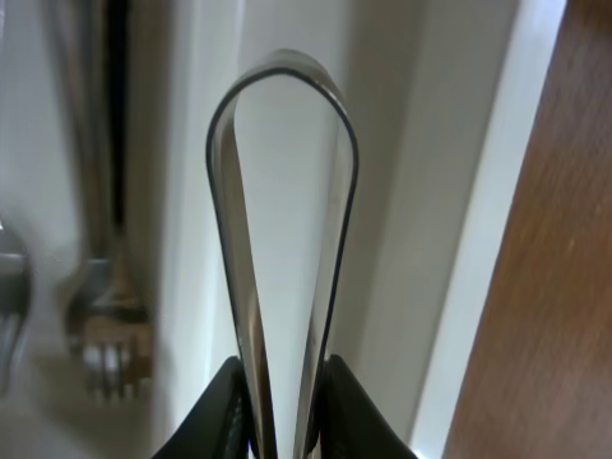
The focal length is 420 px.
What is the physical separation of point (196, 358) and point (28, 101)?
5.01 inches

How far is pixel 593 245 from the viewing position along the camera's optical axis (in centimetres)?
21.9

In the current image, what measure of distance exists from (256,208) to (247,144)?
0.027 m

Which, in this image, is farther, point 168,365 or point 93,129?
point 168,365

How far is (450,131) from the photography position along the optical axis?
16.1cm

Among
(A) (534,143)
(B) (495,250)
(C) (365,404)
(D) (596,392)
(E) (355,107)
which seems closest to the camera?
(C) (365,404)

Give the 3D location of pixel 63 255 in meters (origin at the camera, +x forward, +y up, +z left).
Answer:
(0.168, -0.011, 0.102)

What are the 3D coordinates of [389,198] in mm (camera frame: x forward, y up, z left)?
(187, 14, -37)

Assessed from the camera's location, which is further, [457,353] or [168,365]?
[168,365]

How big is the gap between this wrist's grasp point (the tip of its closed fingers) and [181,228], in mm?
95

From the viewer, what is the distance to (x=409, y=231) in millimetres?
187

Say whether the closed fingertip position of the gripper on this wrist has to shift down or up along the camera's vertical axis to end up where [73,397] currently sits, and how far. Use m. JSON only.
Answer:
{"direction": "down", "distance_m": 0.042}

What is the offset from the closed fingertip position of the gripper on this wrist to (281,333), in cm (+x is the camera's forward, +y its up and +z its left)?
(10.0, -1.5, 0.7)

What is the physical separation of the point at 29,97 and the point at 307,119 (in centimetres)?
10.8

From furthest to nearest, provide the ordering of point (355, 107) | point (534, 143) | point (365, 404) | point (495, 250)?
point (534, 143)
point (355, 107)
point (495, 250)
point (365, 404)

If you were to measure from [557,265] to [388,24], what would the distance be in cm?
14.9

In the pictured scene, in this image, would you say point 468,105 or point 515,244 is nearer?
point 468,105

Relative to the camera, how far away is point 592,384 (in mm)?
244

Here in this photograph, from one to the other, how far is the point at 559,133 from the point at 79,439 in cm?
26.7

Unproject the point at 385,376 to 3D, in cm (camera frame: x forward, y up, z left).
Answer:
(20.3, -7.2, -3.9)

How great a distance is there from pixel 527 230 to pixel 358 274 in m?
0.089

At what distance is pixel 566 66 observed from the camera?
0.191m

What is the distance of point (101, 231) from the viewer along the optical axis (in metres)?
0.167

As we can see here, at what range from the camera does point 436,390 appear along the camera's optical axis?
0.158 m

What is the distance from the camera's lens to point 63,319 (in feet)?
0.569

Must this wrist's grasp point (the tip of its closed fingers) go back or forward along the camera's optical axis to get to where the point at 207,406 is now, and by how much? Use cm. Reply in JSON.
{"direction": "back", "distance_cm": 2.7}

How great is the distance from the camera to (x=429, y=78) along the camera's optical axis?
0.173 meters
